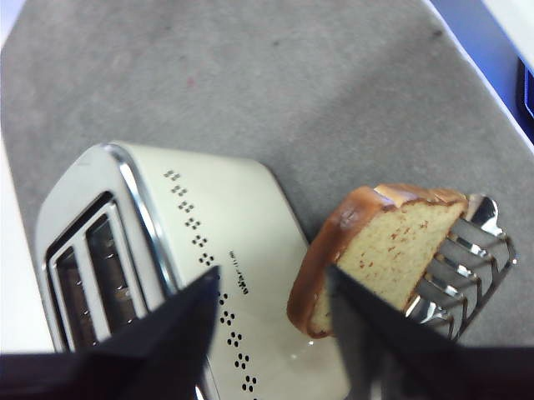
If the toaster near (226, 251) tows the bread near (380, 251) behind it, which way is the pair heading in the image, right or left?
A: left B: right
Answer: A
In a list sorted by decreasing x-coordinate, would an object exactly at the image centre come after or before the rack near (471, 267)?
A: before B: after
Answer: B
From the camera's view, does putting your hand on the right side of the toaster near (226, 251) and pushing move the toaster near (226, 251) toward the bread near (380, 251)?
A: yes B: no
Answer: B
